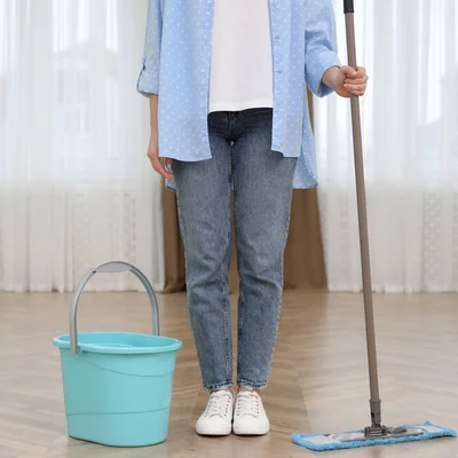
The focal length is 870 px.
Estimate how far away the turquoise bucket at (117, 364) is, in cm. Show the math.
Edges: (117, 260), (117, 446)
Physical size ≈ 38.1 cm
Size in the image = 446 − 260 = 186 px
Distance from the camera = focal length × physical size ÷ size in the image = 870 × 38.1 ÷ 186 = 178.2 cm
